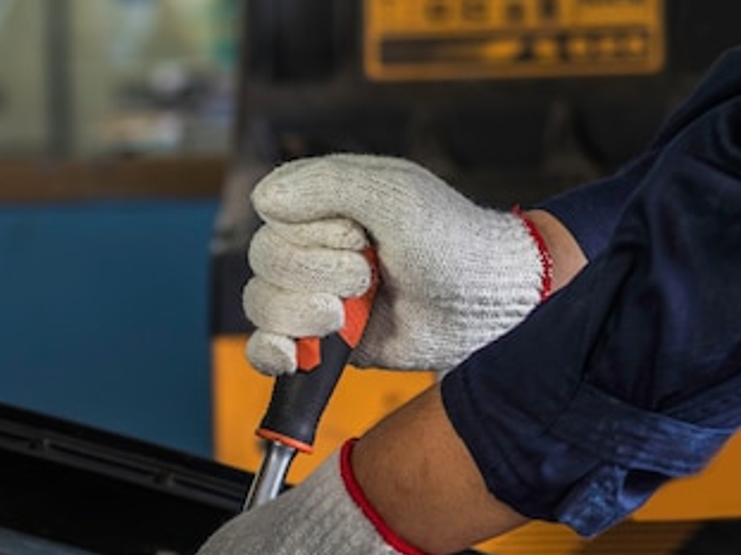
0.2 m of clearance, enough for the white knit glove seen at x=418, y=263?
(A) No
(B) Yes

(B)

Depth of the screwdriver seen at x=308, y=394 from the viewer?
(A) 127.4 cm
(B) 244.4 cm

(A)

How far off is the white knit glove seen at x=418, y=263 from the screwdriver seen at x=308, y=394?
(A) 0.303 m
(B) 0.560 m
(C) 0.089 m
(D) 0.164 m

(C)

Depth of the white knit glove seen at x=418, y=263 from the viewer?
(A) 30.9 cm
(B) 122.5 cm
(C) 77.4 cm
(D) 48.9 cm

(B)

